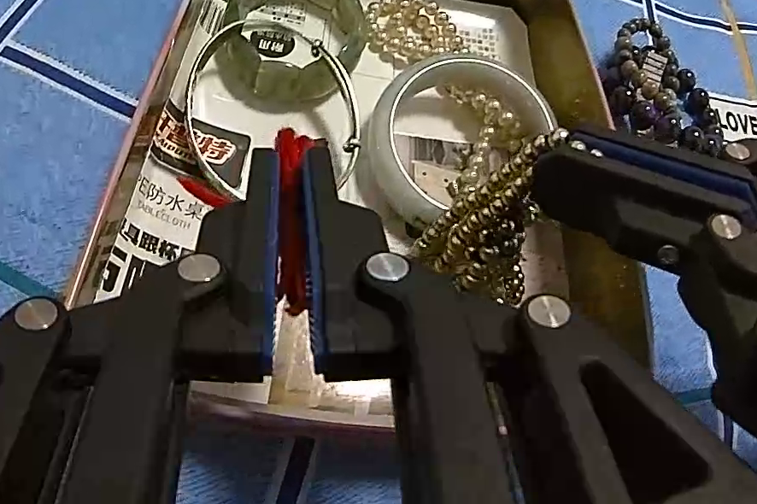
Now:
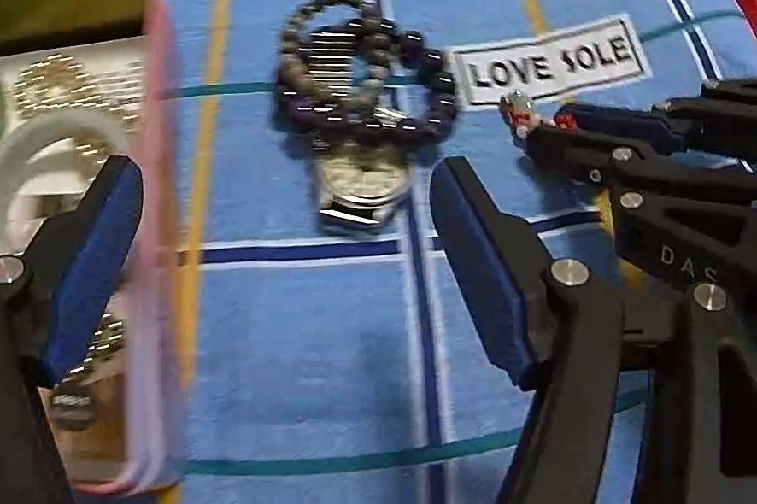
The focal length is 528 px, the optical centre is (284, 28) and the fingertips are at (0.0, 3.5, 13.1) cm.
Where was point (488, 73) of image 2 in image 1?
[725, 118]
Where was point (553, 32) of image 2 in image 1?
out of view
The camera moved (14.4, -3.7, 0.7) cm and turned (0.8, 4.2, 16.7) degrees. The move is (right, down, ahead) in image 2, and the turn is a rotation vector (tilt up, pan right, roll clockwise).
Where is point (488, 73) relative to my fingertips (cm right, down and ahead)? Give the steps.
In image 1: (725, 118)
Lens distortion: too large to triangulate
Depth ≈ 22.6 cm
Right of the camera ≈ 9.2 cm
Down from the camera ≈ 2.0 cm
From the fingertips = (right, down, depth) - fingertips = (9.2, 2.0, 22.6) - (0.0, 3.5, 13.1) = (9.2, -1.5, 9.5) cm
If I closed now, would that point be between the fingertips? no
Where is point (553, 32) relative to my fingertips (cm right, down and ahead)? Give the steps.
In image 1: out of view, so can't triangulate
Depth ≈ 23.2 cm
Right of the camera ≈ 13.0 cm
Down from the camera ≈ 0.2 cm
From the fingertips = (right, down, depth) - fingertips = (13.0, 0.2, 23.2) - (0.0, 3.5, 13.1) = (13.0, -3.3, 10.1) cm
If I closed now, would that point be between the fingertips? no
